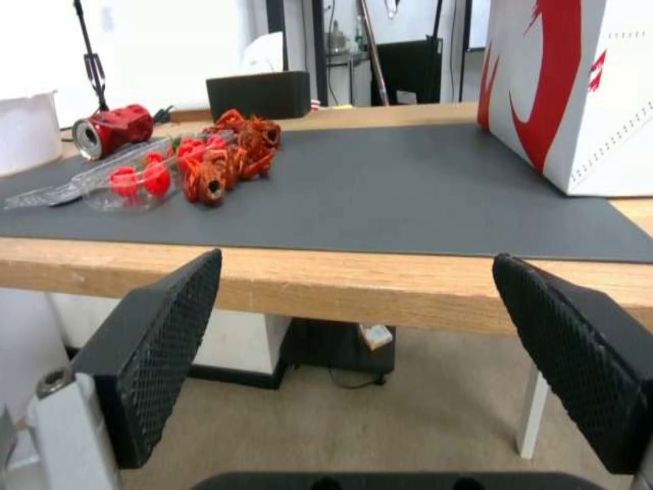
Prompt: distance from camera to the crushed red can near (x=111, y=129)? A rough figure will do.
Response: about 0.56 metres

Prompt: How far does the dark grey mat near (x=380, y=184) lie from the point of view of this shot? A rough figure will do.
Response: about 0.34 metres

Prompt: Check which of pixel (x=415, y=412) and pixel (x=278, y=226) is farther from the camera.
Response: pixel (x=415, y=412)

Prompt: Calculate the distance from pixel (x=278, y=226) to the crushed red can near (x=111, y=129). A rough figure will do.
Response: about 0.46 metres

Prompt: Looking at this photo, is pixel (x=292, y=462) farther from the camera than pixel (x=236, y=224)? True or false?
Response: true

Prompt: i need the depth for pixel (x=504, y=174)
A rough figure will do.
Response: about 0.32 metres

